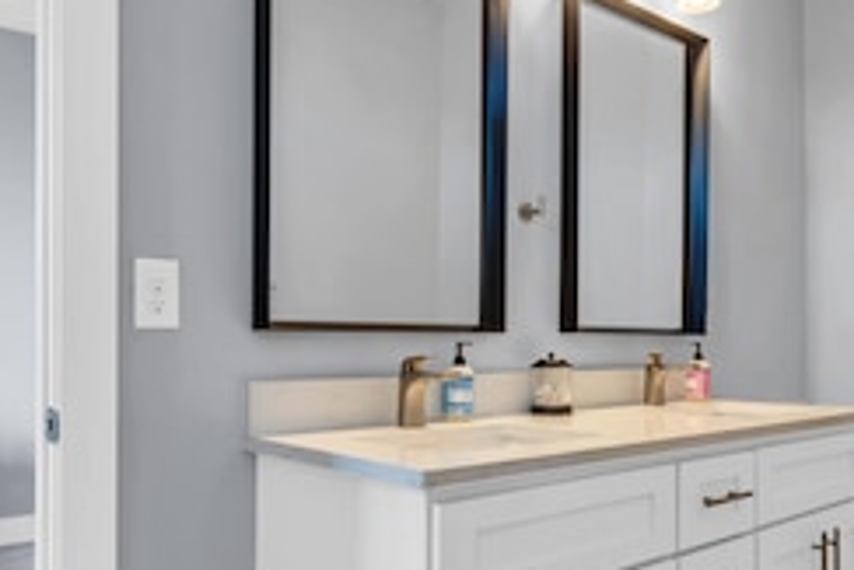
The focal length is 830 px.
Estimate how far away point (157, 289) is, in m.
1.401
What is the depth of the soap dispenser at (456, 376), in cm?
177.9
